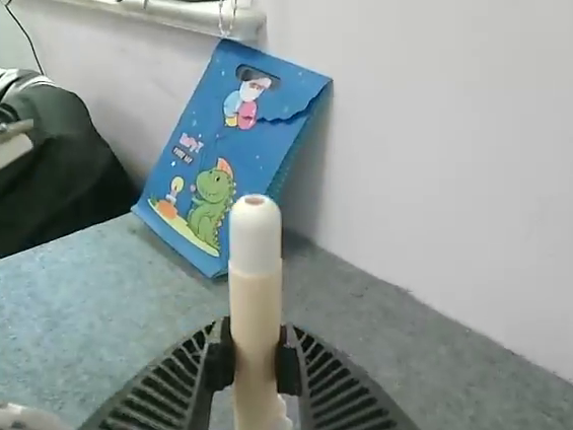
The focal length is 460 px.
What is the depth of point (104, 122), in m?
0.912
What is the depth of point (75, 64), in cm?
91.6
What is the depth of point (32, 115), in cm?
70.3
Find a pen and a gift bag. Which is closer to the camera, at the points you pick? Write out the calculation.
Pen: pixel (255, 275), depth ≈ 11.2 cm
Gift bag: pixel (241, 142), depth ≈ 55.5 cm
Compare the depths: 11.2 < 55.5
Closer to the camera: pen
